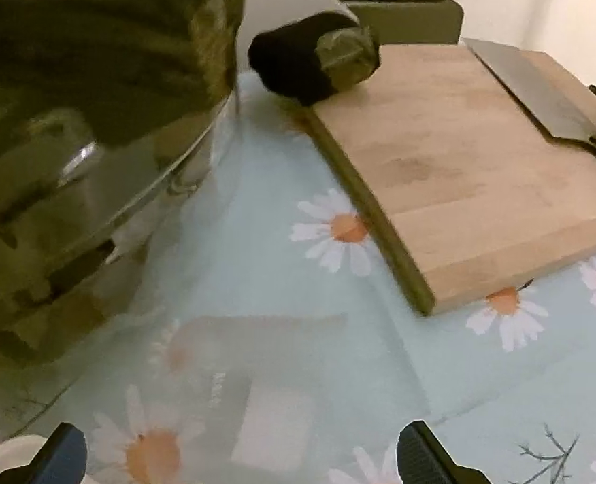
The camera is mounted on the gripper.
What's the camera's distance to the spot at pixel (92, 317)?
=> The depth of the spot at pixel (92, 317) is 159 mm.
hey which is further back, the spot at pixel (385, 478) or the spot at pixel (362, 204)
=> From the camera's viewpoint, the farther of the spot at pixel (385, 478) and the spot at pixel (362, 204) is the spot at pixel (362, 204).
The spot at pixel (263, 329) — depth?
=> The spot at pixel (263, 329) sits 200 mm from the camera.
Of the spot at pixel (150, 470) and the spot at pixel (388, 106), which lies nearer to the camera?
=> Of the spot at pixel (150, 470) and the spot at pixel (388, 106), the shallower in depth is the spot at pixel (150, 470).
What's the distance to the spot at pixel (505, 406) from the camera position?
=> The spot at pixel (505, 406) is at a depth of 180 mm.
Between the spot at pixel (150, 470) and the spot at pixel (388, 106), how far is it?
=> A straight line from the spot at pixel (388, 106) to the spot at pixel (150, 470) would be 275 mm long.
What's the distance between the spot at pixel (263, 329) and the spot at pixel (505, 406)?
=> The real-world distance between the spot at pixel (263, 329) and the spot at pixel (505, 406) is approximately 129 mm.
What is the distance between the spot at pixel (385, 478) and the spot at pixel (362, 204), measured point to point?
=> The distance from the spot at pixel (385, 478) to the spot at pixel (362, 204) is 151 mm.
